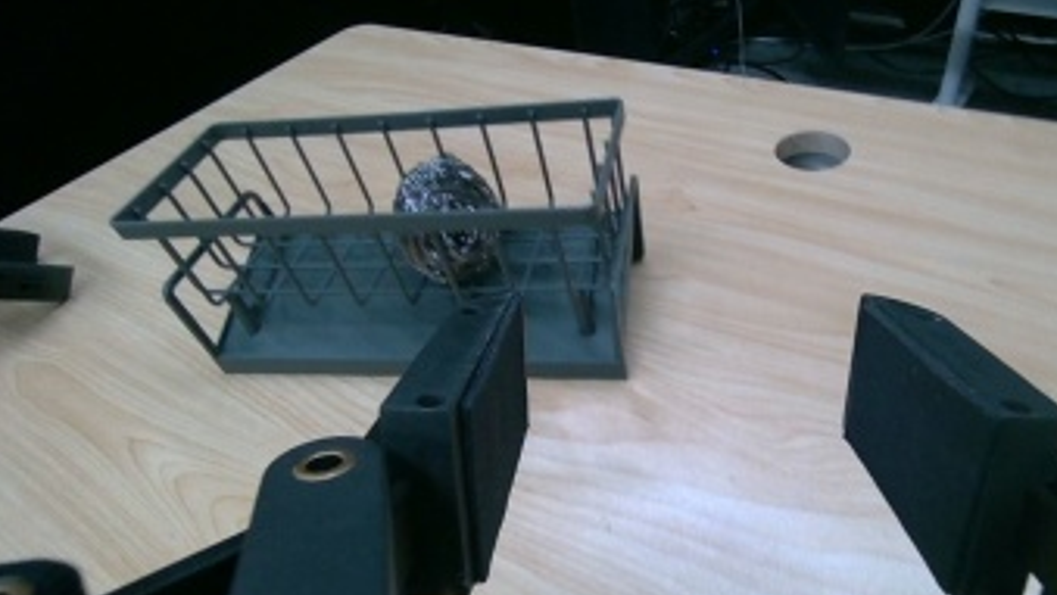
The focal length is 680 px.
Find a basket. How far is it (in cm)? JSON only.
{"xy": [300, 294], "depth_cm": 37.2}
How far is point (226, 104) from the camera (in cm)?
63.1
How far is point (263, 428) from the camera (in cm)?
34.4
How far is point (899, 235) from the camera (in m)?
0.388
